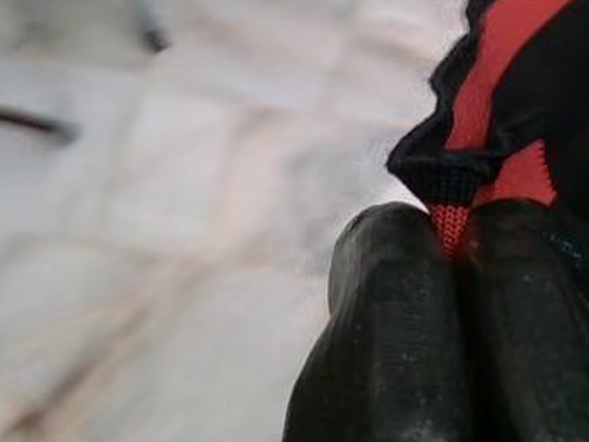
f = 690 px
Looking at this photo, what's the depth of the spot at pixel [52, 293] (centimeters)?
The spot at pixel [52, 293] appears at a camera distance of 86.0 cm.

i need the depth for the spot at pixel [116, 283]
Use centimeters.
The distance between the lens and the spot at pixel [116, 283] is 85.7 cm.

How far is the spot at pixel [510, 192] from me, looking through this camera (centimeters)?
The camera sees the spot at pixel [510, 192] at a depth of 9.7 cm.

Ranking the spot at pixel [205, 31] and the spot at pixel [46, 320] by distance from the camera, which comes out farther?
Of the spot at pixel [205, 31] and the spot at pixel [46, 320], the more remote from the camera is the spot at pixel [205, 31].

